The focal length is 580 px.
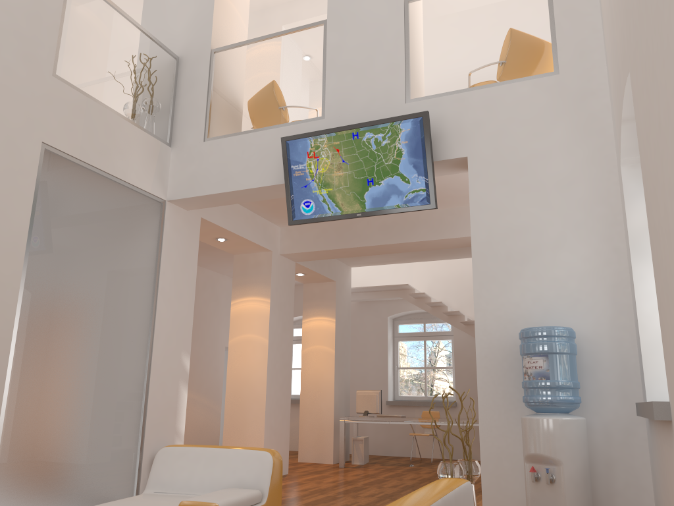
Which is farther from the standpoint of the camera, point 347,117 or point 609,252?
point 347,117

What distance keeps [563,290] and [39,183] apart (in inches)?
165

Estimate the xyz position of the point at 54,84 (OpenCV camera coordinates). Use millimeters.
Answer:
(-2382, -1420, 4929)

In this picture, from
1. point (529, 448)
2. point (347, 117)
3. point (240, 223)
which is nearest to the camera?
point (529, 448)

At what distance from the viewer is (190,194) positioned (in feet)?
19.8

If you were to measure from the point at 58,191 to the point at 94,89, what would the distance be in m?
1.09

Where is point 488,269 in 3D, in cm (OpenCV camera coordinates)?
(120, 13, 463)

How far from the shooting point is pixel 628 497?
12.8 feet

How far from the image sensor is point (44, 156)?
480 cm

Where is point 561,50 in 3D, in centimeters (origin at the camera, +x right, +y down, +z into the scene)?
(185, -167, 481)

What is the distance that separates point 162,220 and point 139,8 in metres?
4.99

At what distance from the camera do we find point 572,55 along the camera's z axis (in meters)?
4.76

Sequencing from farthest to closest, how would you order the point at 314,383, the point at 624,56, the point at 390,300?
the point at 390,300 > the point at 314,383 > the point at 624,56

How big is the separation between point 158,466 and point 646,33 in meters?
3.78

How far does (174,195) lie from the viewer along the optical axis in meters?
6.11

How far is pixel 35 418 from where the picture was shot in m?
4.52

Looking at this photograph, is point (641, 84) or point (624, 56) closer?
point (641, 84)

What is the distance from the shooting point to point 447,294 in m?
11.2

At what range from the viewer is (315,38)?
588cm

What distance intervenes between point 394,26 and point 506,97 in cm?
136

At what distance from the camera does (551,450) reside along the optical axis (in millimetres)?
3731

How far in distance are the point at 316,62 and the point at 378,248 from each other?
2900mm

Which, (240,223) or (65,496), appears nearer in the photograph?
(65,496)
